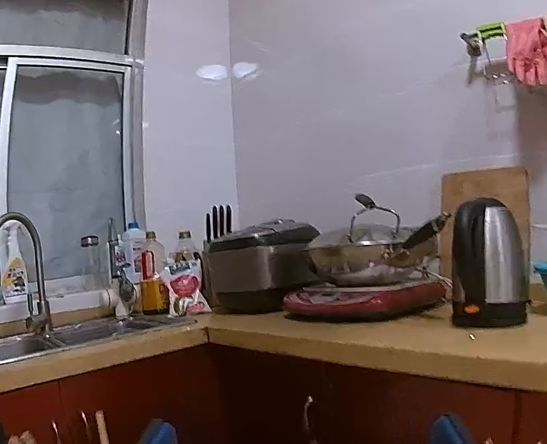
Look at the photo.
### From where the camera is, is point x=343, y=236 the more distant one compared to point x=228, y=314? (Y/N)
N.

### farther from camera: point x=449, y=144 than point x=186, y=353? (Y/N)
Y.

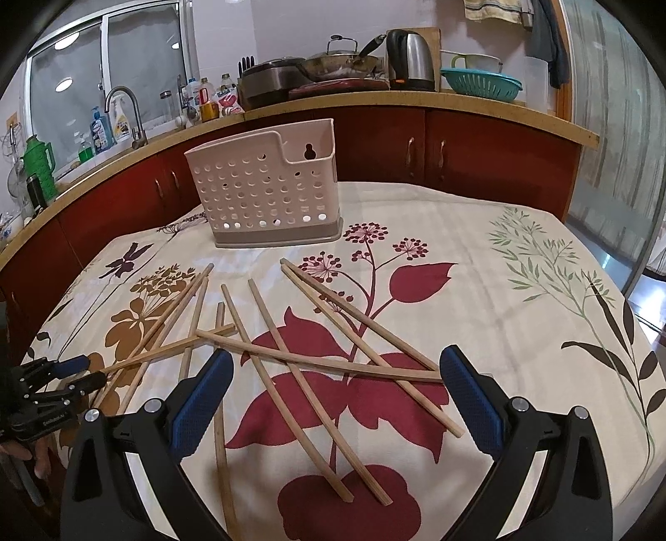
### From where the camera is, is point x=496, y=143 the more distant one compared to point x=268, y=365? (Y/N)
Y.

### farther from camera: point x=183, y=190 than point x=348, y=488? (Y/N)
Y.

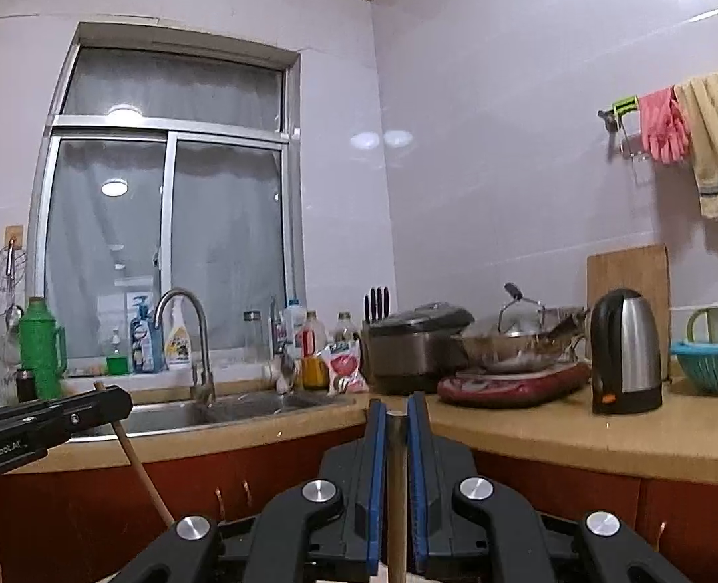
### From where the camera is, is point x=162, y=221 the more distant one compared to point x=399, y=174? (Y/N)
N.

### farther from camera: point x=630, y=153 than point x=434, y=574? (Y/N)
Y.

